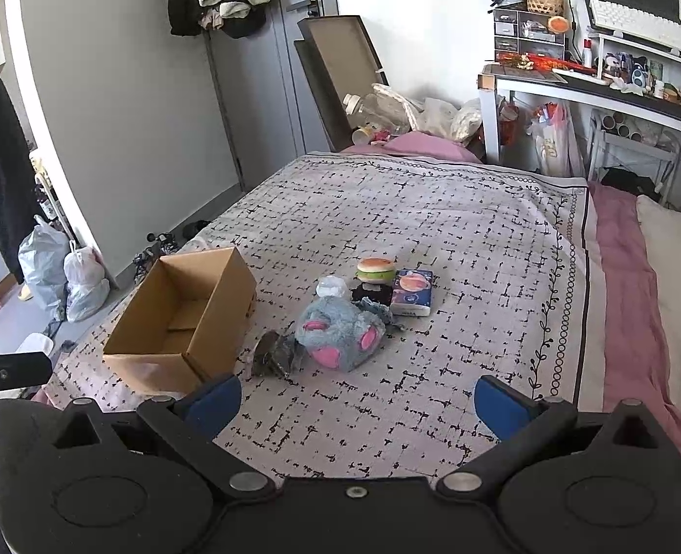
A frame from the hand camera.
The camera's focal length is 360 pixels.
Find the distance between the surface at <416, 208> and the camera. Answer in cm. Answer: Depth: 69.3 centimetres.
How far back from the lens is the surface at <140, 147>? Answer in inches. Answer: 56.3 inches from the camera.
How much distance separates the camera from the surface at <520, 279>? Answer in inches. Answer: Roughly 19.3 inches from the viewpoint.
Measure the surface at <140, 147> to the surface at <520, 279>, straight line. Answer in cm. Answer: My estimate is 162.8 centimetres.
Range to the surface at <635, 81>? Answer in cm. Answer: It's about 68.8 centimetres away.
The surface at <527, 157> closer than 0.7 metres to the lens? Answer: no
